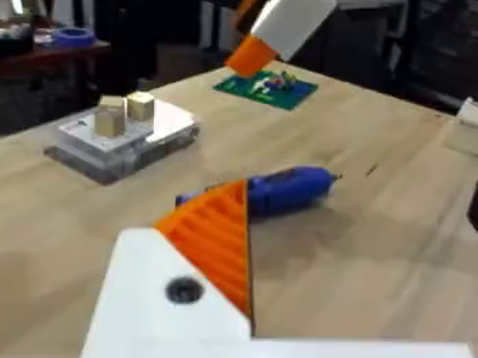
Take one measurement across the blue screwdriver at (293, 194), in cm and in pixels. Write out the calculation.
True span ≈ 5.0 cm
Endpoints: (288, 168), (297, 209)
Span in the image = √((297 − 288)² + (209 − 168)²) = 42 px
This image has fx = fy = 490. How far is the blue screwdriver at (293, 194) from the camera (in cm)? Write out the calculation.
Distance = focal length × true span ÷ span in the image = 490 × 5.0 ÷ 42 = 58.3 cm
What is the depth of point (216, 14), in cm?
249.6
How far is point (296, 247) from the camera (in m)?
0.529
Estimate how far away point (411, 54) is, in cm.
173.8
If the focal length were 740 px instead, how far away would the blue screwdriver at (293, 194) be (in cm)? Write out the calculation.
Distance = focal length × true span ÷ span in the image = 740 × 5.0 ÷ 42 = 88.1 cm
